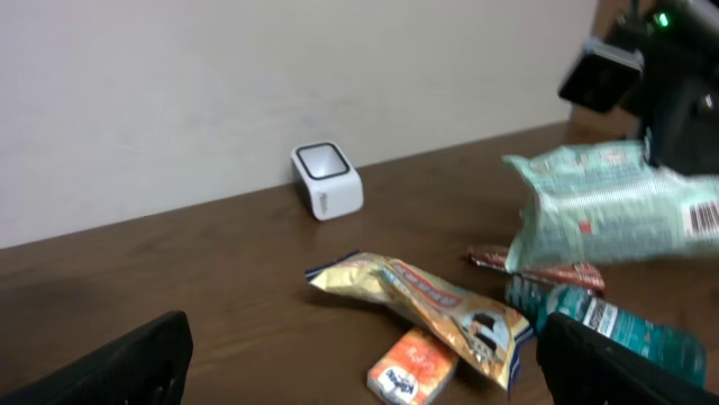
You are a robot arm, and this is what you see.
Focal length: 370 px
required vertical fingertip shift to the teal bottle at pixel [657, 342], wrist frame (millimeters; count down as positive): 192
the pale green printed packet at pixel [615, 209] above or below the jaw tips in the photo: above
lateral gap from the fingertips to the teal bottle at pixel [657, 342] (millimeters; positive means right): 275
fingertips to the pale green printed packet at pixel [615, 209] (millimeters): 171
